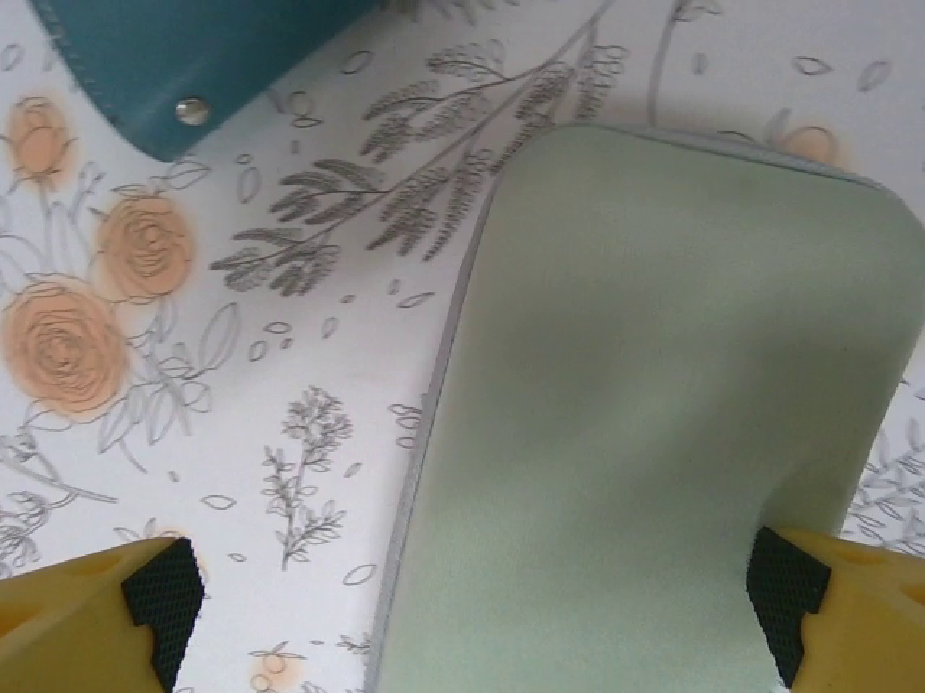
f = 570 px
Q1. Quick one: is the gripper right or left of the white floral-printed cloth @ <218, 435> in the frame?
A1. right

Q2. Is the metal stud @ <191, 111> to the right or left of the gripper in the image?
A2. left

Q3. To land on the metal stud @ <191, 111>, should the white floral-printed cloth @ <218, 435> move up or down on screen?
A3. up

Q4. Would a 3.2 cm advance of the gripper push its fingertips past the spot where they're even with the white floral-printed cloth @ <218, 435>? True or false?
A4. false

